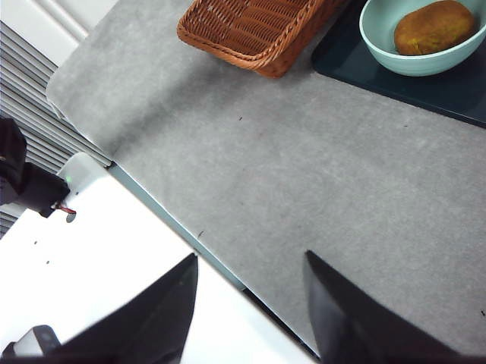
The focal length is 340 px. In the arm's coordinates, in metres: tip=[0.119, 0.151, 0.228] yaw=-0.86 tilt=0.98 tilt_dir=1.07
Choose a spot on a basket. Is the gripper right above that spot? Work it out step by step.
Basket: pixel (260, 36)
Going straight down, the gripper lands at: (363, 330)
Gap right in the picture ≈ -0.075 m
Gap up in the picture ≈ 0.380 m
Picture right, in the arm's axes = (cos(yaw), sin(yaw)) = (cos(-0.86), sin(-0.86)) = (0.652, -0.758)
Picture up, in the arm's axes = (-sin(yaw), cos(yaw)) = (0.758, 0.652)
Move = gap right · picture right + gap up · picture up = -0.075 · (0.652, -0.758) + 0.380 · (0.758, 0.652) = (0.239, 0.305) m
Goal = tip + move = (0.119, 0.151) + (0.239, 0.305) = (0.358, 0.456) m
Length of the move = √(0.239² + 0.305²) = 0.387 m
Lined up (within 0.02 m)? 0.387 ≥ 0.02, so no
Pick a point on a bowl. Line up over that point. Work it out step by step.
Bowl: pixel (380, 17)
Going straight down, the gripper lands at: (363, 330)
Gap right in the picture ≈ 0.074 m
Gap up in the picture ≈ 0.296 m
Picture right, in the arm's axes = (cos(yaw), sin(yaw)) = (cos(-0.86), sin(-0.86)) = (0.652, -0.758)
Picture up, in the arm's axes = (-sin(yaw), cos(yaw)) = (0.758, 0.652)
Move = gap right · picture right + gap up · picture up = 0.074 · (0.652, -0.758) + 0.296 · (0.758, 0.652) = (0.273, 0.137) m
Goal = tip + move = (0.119, 0.151) + (0.273, 0.137) = (0.392, 0.288) m
Length of the move = √(0.273² + 0.137²) = 0.305 m
Lined up already (within 0.02 m)? 0.305 ≥ 0.02, so no
